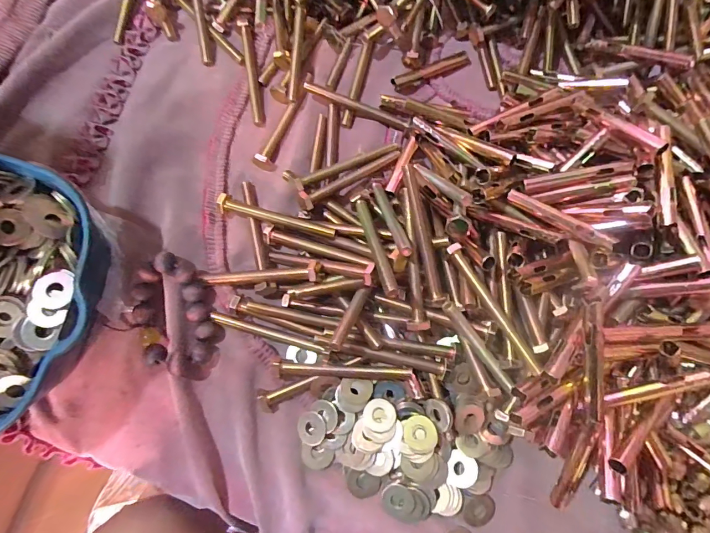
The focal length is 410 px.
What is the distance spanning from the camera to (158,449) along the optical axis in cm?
31.8

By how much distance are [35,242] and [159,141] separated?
13.5cm

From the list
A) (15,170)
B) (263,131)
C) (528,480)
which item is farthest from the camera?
(263,131)

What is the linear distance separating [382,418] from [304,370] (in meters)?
0.069

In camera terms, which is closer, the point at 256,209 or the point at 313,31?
the point at 256,209

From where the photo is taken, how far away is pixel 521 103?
1.187 feet

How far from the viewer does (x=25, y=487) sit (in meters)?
0.530

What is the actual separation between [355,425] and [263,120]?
0.278 metres

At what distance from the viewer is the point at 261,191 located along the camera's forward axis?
0.363 m

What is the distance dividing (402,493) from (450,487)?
0.118 ft

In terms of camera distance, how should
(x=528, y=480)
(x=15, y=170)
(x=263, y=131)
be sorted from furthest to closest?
(x=263, y=131) → (x=528, y=480) → (x=15, y=170)

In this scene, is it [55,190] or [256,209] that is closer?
[55,190]

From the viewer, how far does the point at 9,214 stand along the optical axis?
0.929 feet

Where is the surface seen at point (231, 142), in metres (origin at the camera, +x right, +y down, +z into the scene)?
(-0.112, -0.113, 0.372)

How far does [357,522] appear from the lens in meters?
0.311

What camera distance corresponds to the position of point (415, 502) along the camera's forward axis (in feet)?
0.992

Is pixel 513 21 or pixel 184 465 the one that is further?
pixel 513 21

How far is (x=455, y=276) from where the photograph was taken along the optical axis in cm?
31.4

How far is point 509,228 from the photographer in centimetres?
32.6

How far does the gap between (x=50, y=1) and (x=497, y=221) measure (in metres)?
0.473

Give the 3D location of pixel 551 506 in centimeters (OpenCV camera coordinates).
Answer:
(14.9, 18.2, 31.0)

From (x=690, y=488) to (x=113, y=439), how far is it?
0.435 m

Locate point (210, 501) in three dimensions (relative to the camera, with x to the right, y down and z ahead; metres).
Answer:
(-0.109, 0.178, 0.310)
